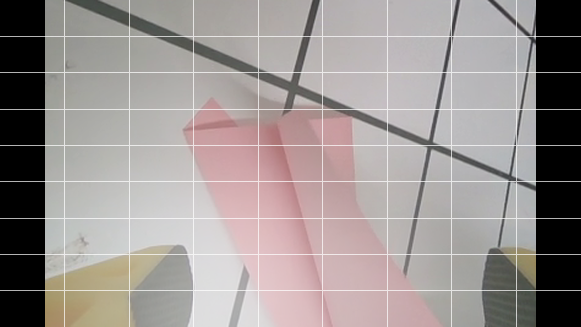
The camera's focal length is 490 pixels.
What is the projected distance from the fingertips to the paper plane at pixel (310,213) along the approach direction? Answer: 8 cm in the pointing direction.
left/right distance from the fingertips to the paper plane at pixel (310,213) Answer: 1 cm left, more or less.
